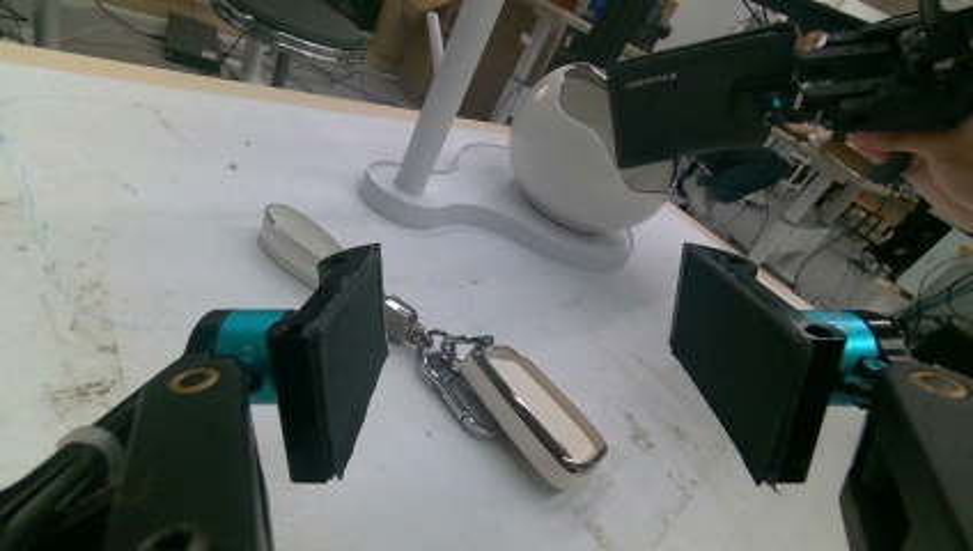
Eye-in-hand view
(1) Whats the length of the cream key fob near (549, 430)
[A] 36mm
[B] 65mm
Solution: [B] 65mm
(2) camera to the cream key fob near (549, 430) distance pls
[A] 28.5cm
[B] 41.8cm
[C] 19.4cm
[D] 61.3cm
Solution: [C] 19.4cm
